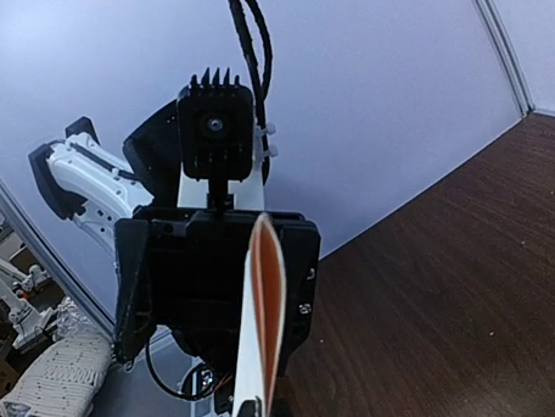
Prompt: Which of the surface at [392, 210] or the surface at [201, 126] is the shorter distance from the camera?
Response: The surface at [201, 126].

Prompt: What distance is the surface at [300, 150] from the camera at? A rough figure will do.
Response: 29 inches.

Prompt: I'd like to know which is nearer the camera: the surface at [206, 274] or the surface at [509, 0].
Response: The surface at [206, 274].

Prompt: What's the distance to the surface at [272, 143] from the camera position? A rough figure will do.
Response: 29 inches.

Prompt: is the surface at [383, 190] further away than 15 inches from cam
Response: Yes.

